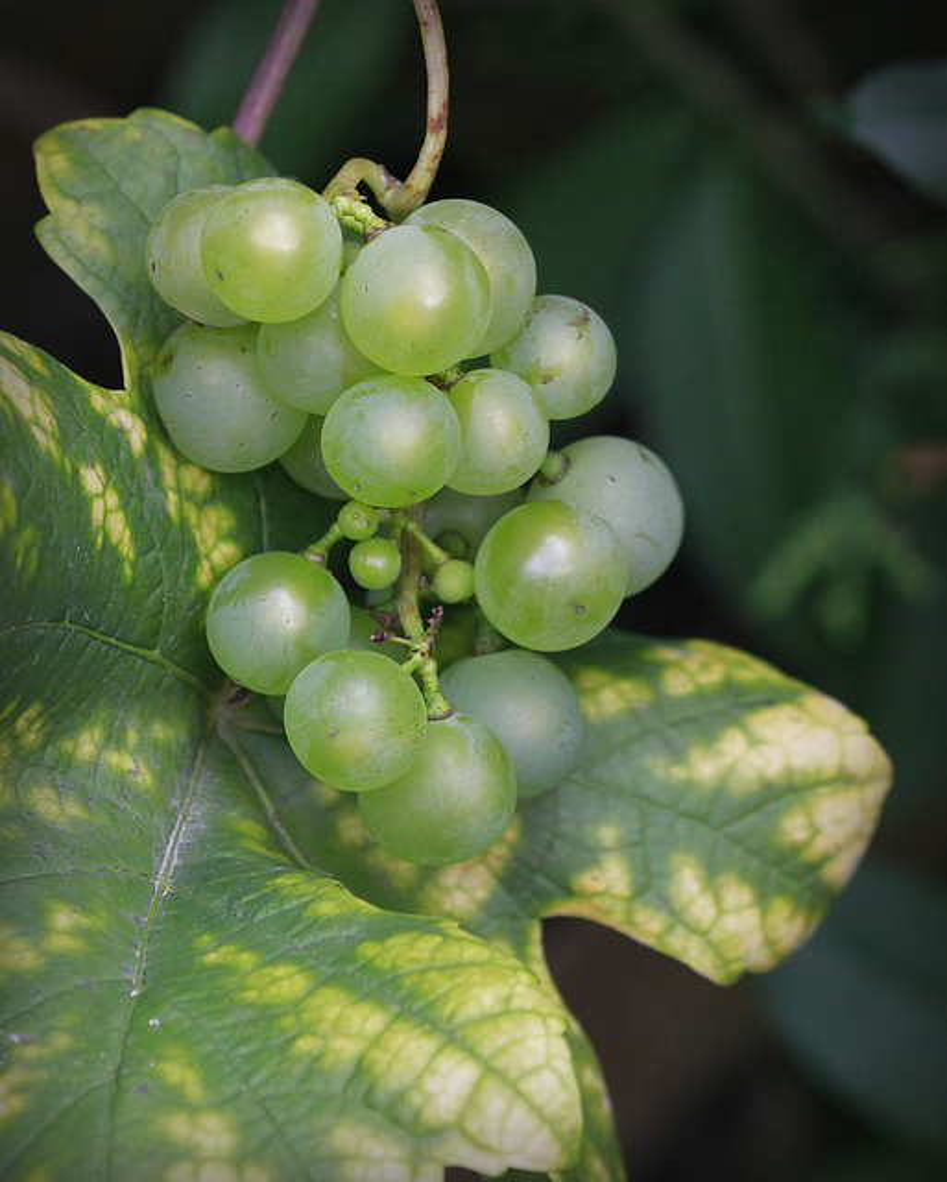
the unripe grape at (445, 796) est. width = 0.6 inches
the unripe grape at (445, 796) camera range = 6.5 inches
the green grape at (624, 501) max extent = 0.6 inches
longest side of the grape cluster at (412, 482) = 2.5 inches
